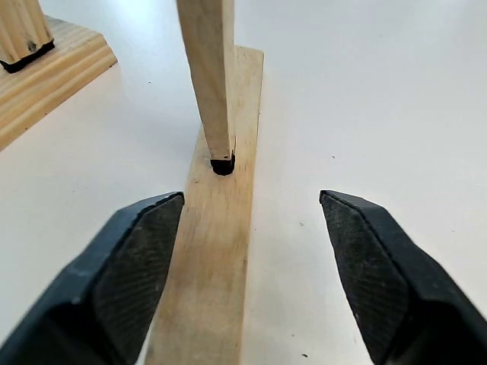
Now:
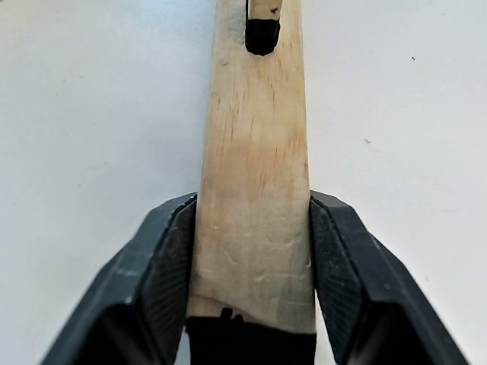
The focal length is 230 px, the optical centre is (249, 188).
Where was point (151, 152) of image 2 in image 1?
hidden
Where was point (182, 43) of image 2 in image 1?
[168, 158]
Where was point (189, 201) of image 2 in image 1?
on the gripper
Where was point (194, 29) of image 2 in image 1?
[177, 147]
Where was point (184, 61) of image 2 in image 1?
[169, 171]
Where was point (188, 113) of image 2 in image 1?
hidden
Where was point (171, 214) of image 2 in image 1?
on the gripper
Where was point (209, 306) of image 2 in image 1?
out of view
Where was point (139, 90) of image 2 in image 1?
[134, 194]
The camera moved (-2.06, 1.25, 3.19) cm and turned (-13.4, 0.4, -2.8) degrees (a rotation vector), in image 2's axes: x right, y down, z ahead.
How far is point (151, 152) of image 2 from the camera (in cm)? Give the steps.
Same point in image 1: hidden, so can't triangulate
Estimated depth ≈ 9.9 cm
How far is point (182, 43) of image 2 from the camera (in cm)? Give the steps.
Same point in image 1: (168, 158)
Lens distortion: small
With the camera's turn undone = (168, 158) rotated by (13.4, -0.4, 2.8) degrees = (164, 96)
Parallax in y = 96 - 43 = 53 px
Pixels from centre = 96 - 188 = -92 px
Depth = (focal length * move down - pixels from centre * move ahead) / parallax = (230 * 1.25 - (-92) * 3.19) / 53 = (287.5 - (-293.48)) / 53 = 580.98 / 53 = 11.0 cm
